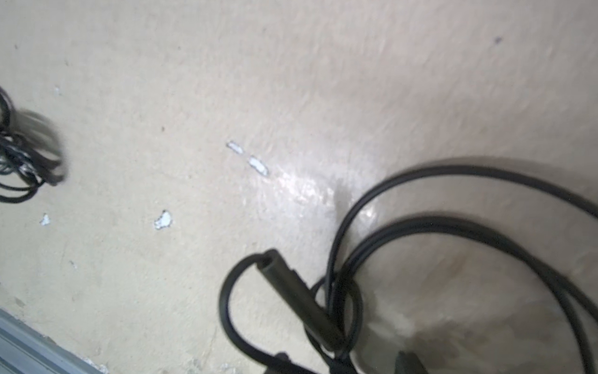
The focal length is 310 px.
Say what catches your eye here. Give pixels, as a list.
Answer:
- coiled black earphones (303, 301)

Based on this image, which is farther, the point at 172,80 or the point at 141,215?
the point at 141,215

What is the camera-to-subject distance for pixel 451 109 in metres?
0.073

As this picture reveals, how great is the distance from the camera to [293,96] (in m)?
0.092

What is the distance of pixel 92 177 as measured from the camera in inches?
5.77

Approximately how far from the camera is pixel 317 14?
0.272 feet

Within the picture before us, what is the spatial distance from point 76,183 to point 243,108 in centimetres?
9.6

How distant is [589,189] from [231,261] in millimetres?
110

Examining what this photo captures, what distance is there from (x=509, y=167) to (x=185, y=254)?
0.118 m

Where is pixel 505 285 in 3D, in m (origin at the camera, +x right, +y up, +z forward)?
(0.055, -0.025, 0.076)

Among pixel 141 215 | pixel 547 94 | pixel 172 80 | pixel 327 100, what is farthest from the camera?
pixel 141 215

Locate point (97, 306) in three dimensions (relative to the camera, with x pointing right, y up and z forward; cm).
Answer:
(-10.1, -5.7, 17.6)

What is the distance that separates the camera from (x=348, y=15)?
7.9 cm

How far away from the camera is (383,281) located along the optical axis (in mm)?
93

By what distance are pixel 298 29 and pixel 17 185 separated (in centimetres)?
16.7

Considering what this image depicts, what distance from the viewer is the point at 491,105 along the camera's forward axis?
0.224 ft

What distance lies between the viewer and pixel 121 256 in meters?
0.153

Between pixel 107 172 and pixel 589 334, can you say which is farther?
pixel 107 172
